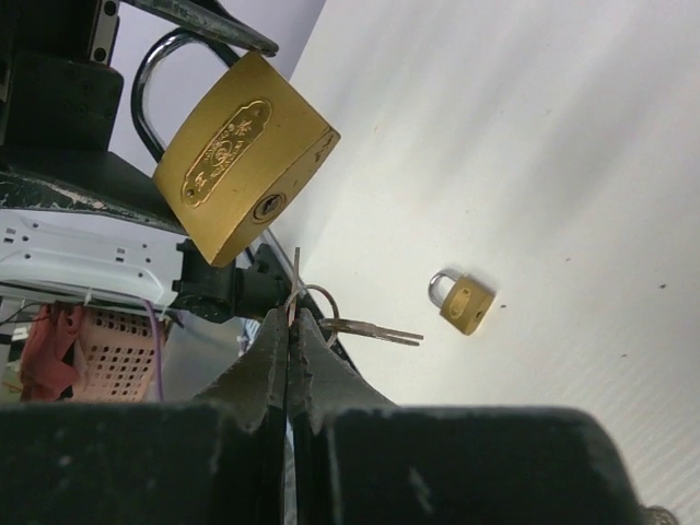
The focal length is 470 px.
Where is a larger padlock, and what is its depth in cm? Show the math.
Position in the image: (251, 147)
Endpoints: (177, 217), (300, 95)
Size in pixels = √((300 − 177)² + (217 − 95)²) = 173 px
Actual size ≈ 6.4 cm
Depth = focal length × actual size / size in pixels = 470 × 6.4 / 173 = 17.4 cm
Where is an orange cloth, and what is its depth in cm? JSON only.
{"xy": [47, 376], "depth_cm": 86.4}
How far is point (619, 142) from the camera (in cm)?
30.7
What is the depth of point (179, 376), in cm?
87.8
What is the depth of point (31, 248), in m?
0.47
